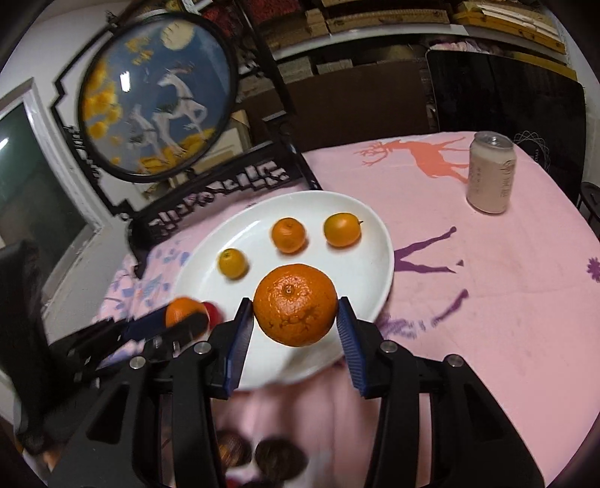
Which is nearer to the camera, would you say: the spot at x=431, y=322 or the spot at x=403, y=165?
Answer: spot at x=431, y=322
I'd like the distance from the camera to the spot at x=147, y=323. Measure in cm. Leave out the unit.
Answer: 14.6
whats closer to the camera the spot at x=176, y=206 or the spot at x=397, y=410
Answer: spot at x=397, y=410
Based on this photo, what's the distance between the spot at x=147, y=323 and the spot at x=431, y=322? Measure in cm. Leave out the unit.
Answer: 23.1
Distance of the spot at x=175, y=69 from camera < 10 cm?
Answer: No.
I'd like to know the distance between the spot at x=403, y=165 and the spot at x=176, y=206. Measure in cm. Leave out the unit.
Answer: 40.9
